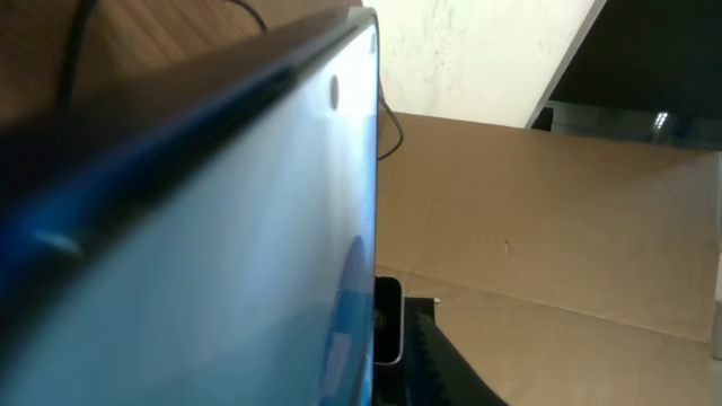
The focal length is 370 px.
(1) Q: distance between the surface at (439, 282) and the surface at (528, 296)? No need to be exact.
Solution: ~20 cm
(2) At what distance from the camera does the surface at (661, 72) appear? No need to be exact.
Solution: About 72 cm.
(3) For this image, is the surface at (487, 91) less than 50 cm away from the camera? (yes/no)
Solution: No.
